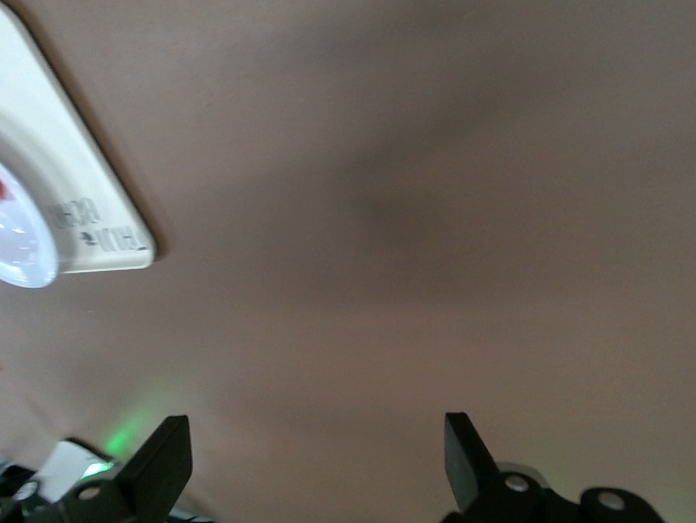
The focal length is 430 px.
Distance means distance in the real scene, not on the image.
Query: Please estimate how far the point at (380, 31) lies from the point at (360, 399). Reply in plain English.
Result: It's about 373 mm.
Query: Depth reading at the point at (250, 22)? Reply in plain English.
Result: That's 286 mm.
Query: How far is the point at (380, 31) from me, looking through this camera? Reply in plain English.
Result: The point at (380, 31) sits about 261 mm away.
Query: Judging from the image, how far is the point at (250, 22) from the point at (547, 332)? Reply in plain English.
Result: Best guess: 318 mm.
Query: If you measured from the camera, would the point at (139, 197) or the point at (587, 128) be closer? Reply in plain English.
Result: The point at (587, 128) is nearer.
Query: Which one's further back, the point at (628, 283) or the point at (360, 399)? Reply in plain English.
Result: The point at (360, 399), by depth.
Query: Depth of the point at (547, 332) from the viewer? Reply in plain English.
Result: Depth: 344 mm.
